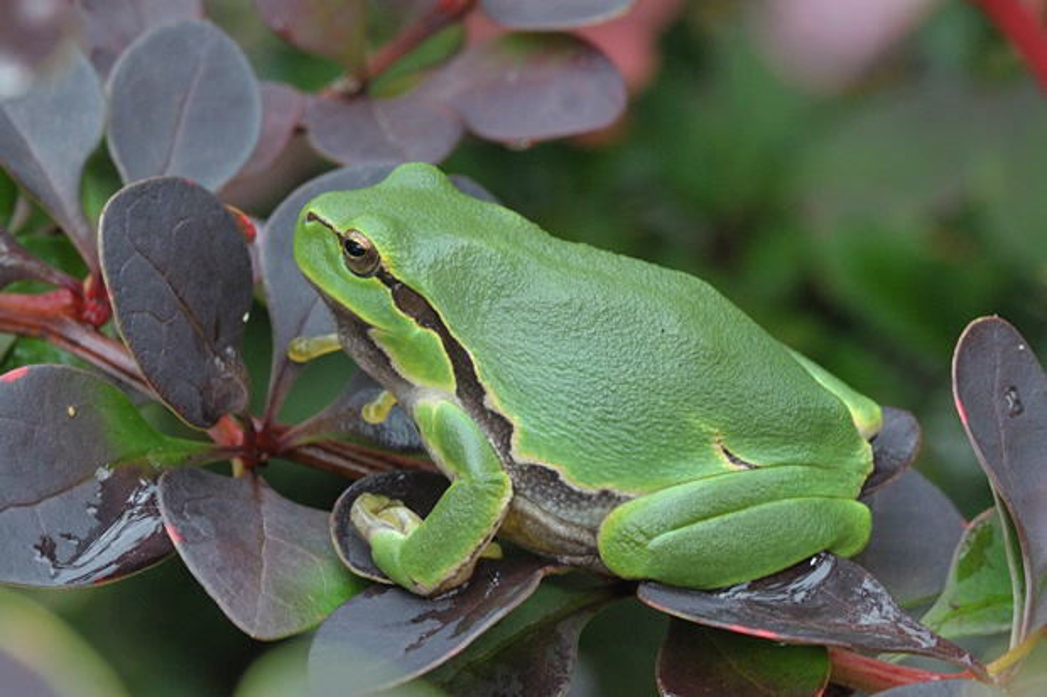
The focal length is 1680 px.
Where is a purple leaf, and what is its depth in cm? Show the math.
Location: (811, 610)
Opposite edges: (642, 586), (980, 664)
Apparent span = √((980 − 642)² + (664 − 586)²) = 347 px
Actual span ≈ 2.4 cm
Distance = focal length × actual span ÷ apparent span = 1680 × 2.4 ÷ 347 = 11.6 cm
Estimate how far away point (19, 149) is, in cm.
13.8
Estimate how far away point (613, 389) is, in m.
0.136
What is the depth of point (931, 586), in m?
0.135
